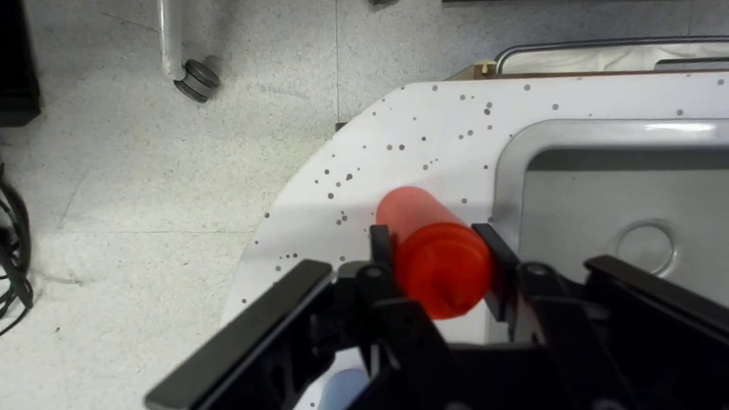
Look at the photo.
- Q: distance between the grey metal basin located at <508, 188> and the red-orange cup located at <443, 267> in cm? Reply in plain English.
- 10.3 cm
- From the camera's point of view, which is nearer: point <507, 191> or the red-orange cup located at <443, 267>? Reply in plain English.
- I'd say the red-orange cup located at <443, 267>.
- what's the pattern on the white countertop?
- scattered dark grey dots
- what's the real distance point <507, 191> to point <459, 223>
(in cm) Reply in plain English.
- I get 8.9 cm.
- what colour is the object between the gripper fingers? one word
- red
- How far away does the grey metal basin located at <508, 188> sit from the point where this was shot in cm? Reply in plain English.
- The grey metal basin located at <508, 188> sits about 21.8 cm away.
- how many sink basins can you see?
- just one
